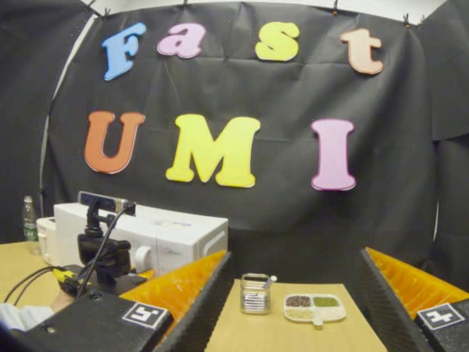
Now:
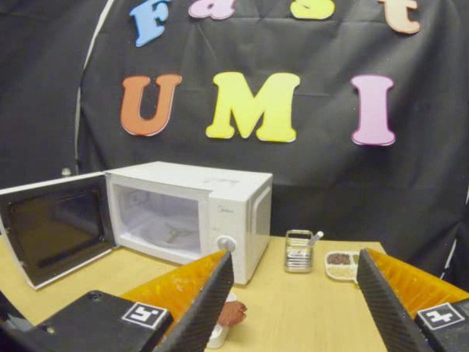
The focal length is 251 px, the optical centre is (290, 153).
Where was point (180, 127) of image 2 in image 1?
[141, 168]
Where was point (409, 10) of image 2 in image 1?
[373, 49]
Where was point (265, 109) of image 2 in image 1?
[225, 154]
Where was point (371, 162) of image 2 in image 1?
[332, 206]
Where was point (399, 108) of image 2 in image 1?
[359, 152]
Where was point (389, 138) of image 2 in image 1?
[349, 183]
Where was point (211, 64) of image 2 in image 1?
[174, 104]
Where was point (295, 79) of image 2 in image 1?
[256, 123]
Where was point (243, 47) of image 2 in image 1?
[206, 88]
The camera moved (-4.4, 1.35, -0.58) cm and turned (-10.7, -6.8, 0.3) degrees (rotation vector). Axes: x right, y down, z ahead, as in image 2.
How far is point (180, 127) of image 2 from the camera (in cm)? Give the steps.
In image 1: (141, 168)
Lens distortion: too large to triangulate
Depth: about 95.1 cm
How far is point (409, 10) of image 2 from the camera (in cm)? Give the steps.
In image 1: (373, 49)
Lens distortion: too large to triangulate
Depth: about 85.8 cm
